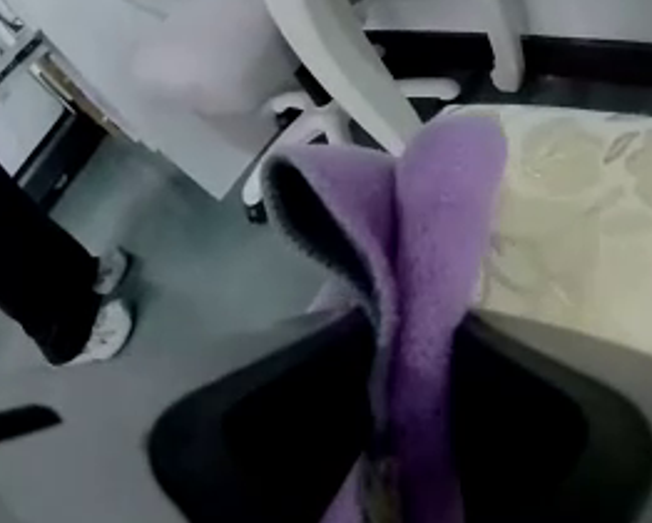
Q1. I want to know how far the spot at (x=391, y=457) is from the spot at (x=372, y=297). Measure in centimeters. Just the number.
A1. 5.4

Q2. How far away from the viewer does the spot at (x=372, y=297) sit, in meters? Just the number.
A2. 0.098

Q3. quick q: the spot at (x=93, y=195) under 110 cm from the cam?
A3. no

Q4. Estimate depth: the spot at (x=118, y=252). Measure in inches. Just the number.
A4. 44.8

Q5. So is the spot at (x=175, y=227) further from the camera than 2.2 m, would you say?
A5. no

